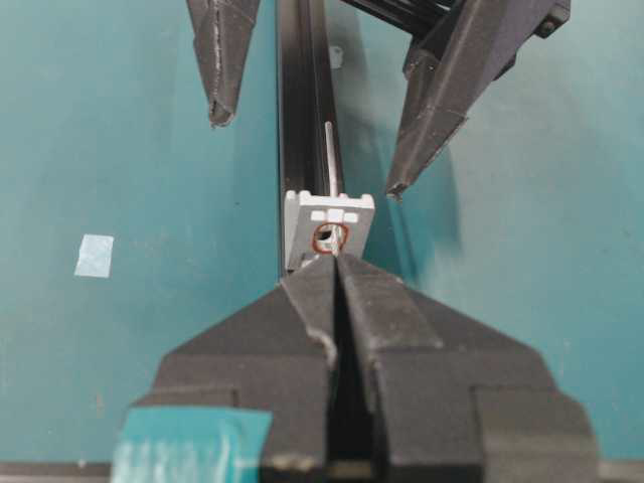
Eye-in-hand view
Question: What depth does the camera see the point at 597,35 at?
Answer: around 37.7 cm

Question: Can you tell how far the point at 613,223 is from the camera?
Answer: around 27.3 cm

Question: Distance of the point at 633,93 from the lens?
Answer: around 34.2 cm

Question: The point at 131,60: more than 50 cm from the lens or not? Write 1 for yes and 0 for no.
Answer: 0

